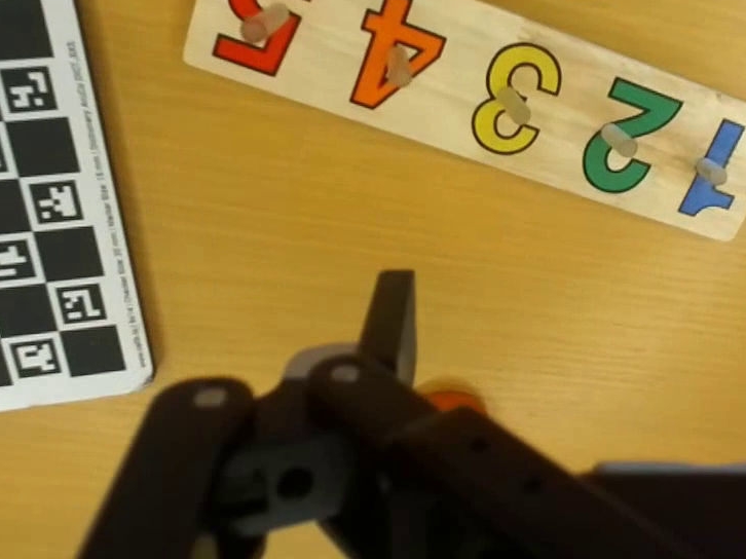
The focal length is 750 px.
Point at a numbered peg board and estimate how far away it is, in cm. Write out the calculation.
Pixel: (367, 10)
Endpoints: (455, 154), (508, 12)
Apparent size = √((508 − 455)² + (154 − 12)²) = 152 px
Actual size ≈ 5.3 cm
Distance from the camera = focal length × actual size / apparent size = 750 × 5.3 / 152 = 26.2 cm
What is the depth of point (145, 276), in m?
0.286
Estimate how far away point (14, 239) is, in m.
0.265
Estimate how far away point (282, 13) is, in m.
0.249
